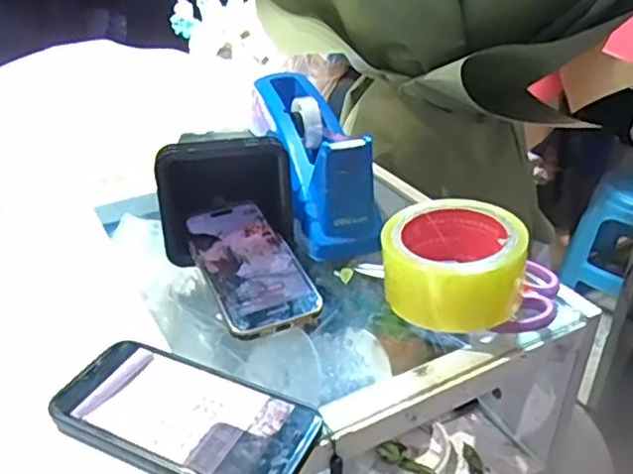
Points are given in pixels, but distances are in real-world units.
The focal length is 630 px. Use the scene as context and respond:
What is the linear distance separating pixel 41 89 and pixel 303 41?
20.35 inches

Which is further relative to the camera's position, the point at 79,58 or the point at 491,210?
the point at 79,58

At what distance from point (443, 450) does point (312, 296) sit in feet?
0.68

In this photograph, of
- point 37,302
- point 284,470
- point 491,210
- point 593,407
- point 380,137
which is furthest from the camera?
point 593,407

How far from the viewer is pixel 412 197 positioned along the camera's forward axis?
648 mm

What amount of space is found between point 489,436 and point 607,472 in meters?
0.12

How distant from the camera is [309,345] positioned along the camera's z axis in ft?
1.65

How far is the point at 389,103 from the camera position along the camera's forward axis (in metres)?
0.82

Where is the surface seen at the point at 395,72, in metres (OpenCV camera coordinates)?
(0.094, -0.197, 0.760)

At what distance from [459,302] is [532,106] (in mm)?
425

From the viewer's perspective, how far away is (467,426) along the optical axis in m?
0.60

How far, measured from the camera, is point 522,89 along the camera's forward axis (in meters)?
0.73

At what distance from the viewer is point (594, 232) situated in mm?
1674

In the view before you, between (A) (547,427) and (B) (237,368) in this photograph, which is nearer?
(B) (237,368)

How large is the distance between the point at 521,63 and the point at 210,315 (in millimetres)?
417

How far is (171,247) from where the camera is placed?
1.716 feet

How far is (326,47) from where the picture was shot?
72.3cm

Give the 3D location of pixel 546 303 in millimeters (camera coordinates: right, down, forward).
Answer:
(168, 49, 464)

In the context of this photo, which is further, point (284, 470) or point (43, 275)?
point (43, 275)

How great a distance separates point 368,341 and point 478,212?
0.15 m

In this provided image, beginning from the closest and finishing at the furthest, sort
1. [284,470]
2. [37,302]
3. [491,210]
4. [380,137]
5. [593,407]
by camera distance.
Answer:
[284,470]
[491,210]
[37,302]
[380,137]
[593,407]

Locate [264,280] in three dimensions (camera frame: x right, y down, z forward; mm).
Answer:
(-40, 33, 490)

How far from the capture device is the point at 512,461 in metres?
0.56
